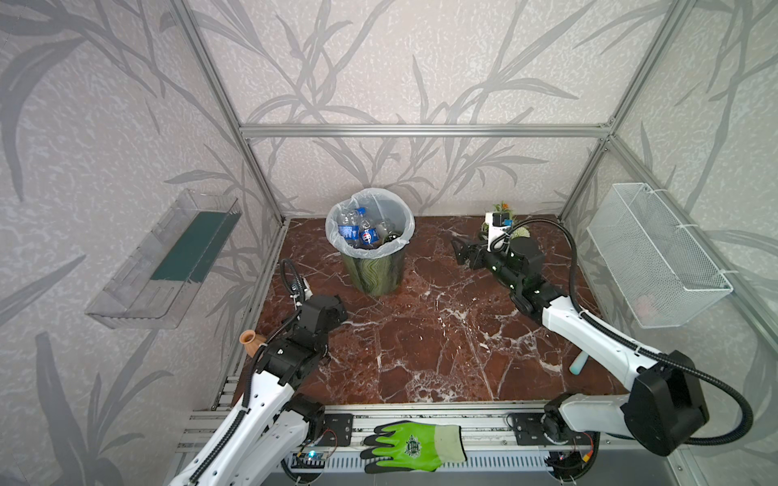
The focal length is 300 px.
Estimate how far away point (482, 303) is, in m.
0.987
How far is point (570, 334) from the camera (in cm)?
53.9
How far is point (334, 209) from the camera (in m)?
0.896
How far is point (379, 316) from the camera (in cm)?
95.9
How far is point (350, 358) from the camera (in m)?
0.869
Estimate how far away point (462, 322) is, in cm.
93.8
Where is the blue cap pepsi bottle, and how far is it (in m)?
(369, 236), 0.917 m
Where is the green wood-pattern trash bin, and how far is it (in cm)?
(379, 276), 90.4 cm
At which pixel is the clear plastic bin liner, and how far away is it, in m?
(380, 204), 0.946 m
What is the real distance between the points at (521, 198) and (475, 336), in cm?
61.3
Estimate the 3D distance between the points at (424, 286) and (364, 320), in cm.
23.1
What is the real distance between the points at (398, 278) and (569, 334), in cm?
53.5
